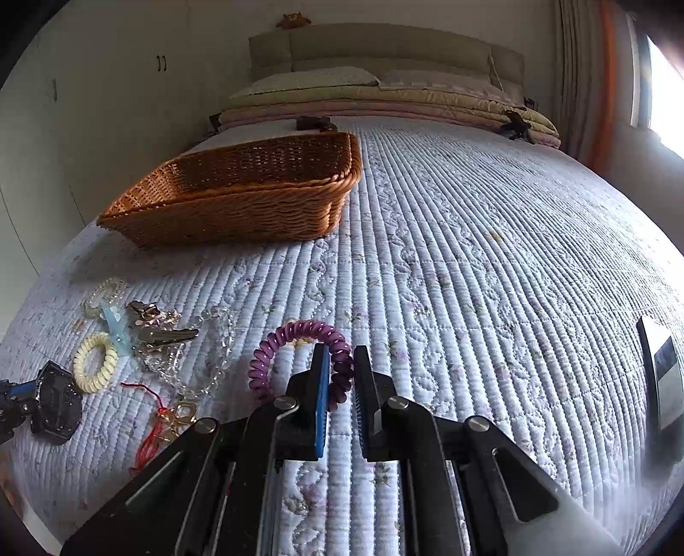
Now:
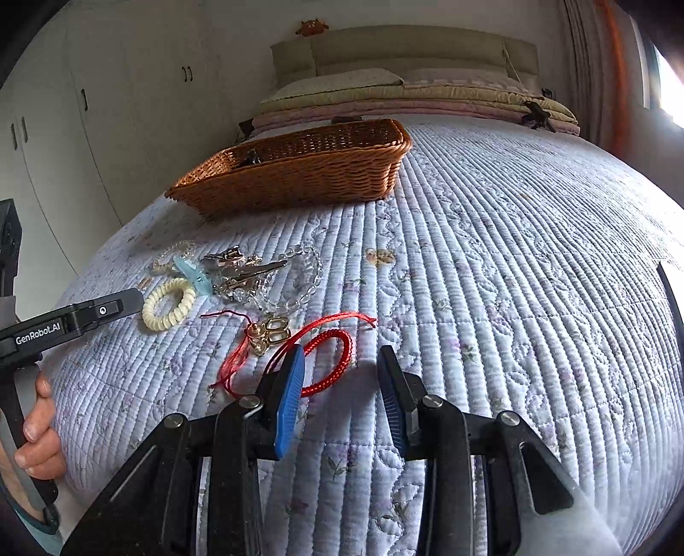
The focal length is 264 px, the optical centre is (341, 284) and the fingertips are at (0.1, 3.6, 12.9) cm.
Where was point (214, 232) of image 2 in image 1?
[144, 268]
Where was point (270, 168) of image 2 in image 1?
[195, 205]
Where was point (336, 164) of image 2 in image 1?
[264, 204]
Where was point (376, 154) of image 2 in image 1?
[310, 193]
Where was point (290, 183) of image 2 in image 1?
[216, 222]
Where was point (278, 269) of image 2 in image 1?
[189, 340]
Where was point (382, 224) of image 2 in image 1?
[313, 280]
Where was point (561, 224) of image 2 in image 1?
[534, 276]
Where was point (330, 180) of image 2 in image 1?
[259, 219]
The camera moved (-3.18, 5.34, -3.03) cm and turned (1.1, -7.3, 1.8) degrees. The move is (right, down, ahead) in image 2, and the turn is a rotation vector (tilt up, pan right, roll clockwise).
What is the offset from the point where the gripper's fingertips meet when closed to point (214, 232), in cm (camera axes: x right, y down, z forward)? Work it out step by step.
Match in image 1: (144, 268)
Lens distortion: too large to triangulate
Depth by eye ~ 27.6 cm
Right of the camera ~ -14.7 cm
Down from the camera ~ -6.1 cm
Offset = (right, down, depth) - fingertips = (-14.7, -6.1, 27.6) - (0.1, 3.6, 12.9) = (-14.8, -9.7, 14.7) cm
Between the fingers? no
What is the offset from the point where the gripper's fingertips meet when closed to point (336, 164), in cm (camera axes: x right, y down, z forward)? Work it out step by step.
Match in image 1: (264, 204)
Lens distortion: too large to triangulate
Depth by eye ~ 21.8 cm
Right of the camera ~ -0.5 cm
Down from the camera ~ -10.7 cm
Offset = (right, down, depth) - fingertips = (-0.5, -10.7, 21.8) - (0.1, 3.6, 12.9) = (-0.6, -14.3, 8.9) cm
Between the fingers? no
